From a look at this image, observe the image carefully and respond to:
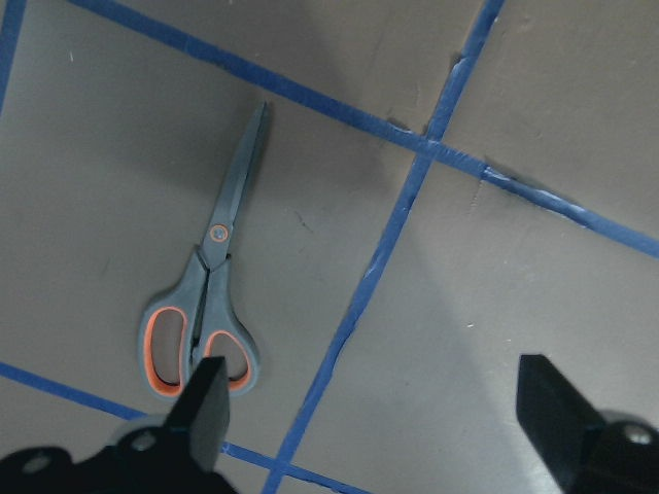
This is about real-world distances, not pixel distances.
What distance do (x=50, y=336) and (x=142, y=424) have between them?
0.817ft

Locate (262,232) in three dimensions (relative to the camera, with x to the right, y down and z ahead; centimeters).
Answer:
(-4.5, -0.8, 28.8)

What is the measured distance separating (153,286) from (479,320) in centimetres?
20.4

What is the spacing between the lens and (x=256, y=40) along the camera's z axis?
0.856 ft

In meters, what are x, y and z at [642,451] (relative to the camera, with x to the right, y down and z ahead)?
(0.059, 0.040, 0.094)

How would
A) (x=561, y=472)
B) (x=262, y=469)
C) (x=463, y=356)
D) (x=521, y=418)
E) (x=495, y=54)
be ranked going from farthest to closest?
(x=262, y=469), (x=463, y=356), (x=495, y=54), (x=521, y=418), (x=561, y=472)

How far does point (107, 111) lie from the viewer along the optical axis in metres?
0.27

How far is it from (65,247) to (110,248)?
2.8 centimetres

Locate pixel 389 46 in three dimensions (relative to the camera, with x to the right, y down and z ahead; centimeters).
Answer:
(2.8, -10.8, 26.1)

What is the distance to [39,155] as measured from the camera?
0.28 m

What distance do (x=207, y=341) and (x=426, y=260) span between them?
0.14m

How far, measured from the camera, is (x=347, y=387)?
316 millimetres

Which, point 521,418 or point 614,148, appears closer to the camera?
point 521,418

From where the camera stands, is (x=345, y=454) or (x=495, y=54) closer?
(x=495, y=54)

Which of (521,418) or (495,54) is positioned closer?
(521,418)

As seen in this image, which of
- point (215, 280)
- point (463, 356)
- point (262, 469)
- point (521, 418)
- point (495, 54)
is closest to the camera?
point (521, 418)

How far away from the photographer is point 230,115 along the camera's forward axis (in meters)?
0.27

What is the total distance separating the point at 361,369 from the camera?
31.2 cm

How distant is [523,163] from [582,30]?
0.247 ft

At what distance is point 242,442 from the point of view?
327mm

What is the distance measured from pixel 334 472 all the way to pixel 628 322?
0.715ft

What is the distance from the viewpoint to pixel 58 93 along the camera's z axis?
0.882 feet

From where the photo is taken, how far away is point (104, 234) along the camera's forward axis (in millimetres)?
290
